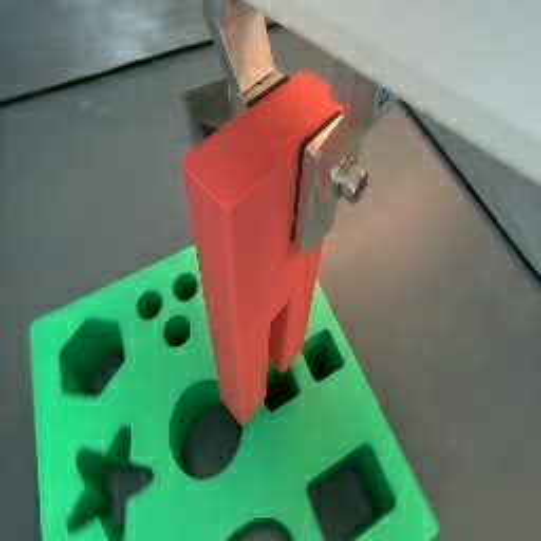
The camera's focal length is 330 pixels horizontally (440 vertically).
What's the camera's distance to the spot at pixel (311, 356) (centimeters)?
28.5 cm.
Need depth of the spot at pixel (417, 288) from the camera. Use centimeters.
33.9 cm.
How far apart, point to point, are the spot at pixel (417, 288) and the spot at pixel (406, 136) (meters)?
0.180 m.
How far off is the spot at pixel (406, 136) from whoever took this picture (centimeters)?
43.6 cm.
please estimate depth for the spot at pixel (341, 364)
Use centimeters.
26.0 cm.
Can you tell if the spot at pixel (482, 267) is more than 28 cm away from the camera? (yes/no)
Yes.
